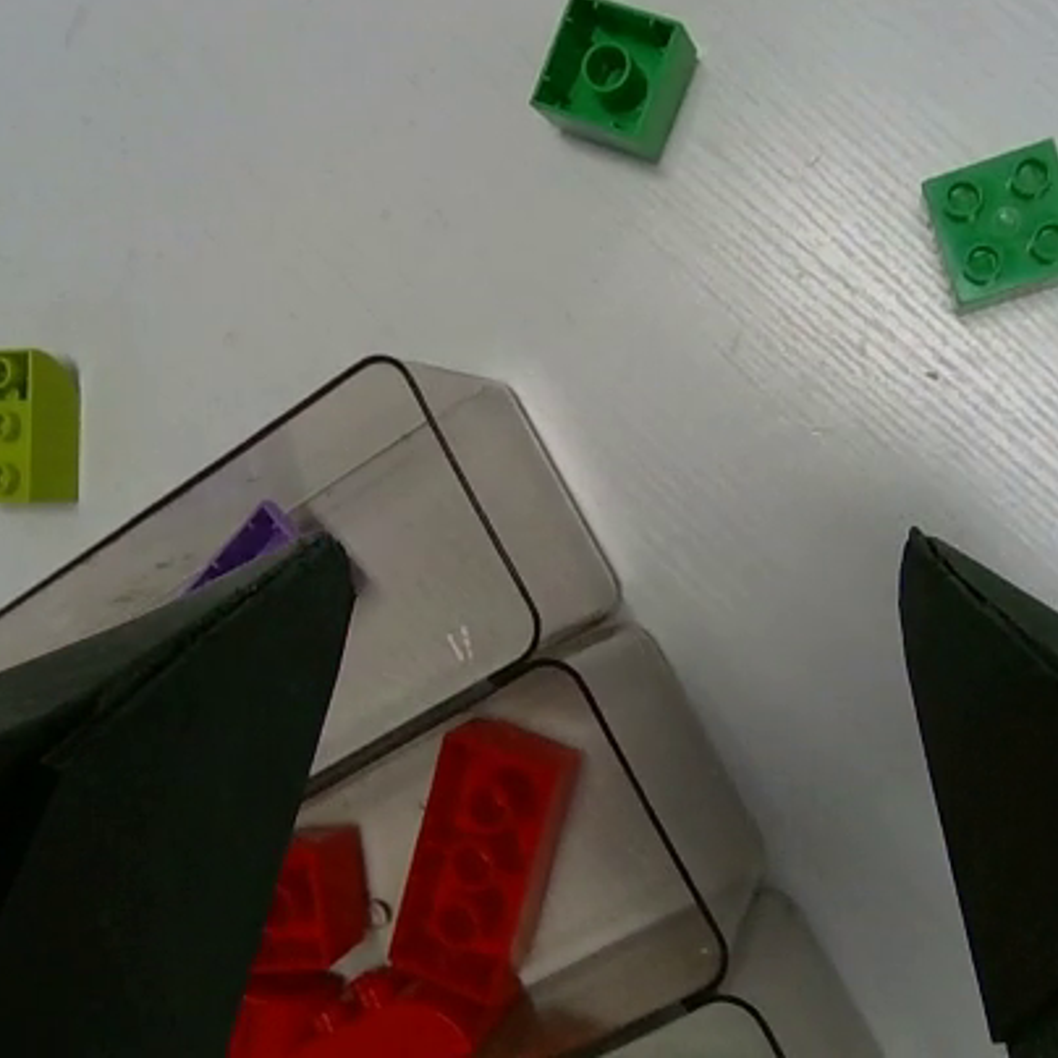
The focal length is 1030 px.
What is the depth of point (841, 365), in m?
0.27
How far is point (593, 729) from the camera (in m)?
0.28
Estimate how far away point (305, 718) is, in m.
0.13
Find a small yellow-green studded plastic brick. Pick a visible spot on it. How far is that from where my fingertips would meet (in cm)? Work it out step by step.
Where the fingertips would meet: pixel (622, 558), depth ≈ 14.9 cm
Small yellow-green studded plastic brick: pixel (11, 422), depth ≈ 30.7 cm
Forward = object depth - fingertip depth = 30.7 - 14.9 = 15.8 cm
Right of the fingertips ≈ -19.1 cm
Down from the fingertips ≈ -2.3 cm
Total distance = √(forward² + right² + down²) = √(15.8² + (-19.1)² + (-2.3)²) = 24.9 cm
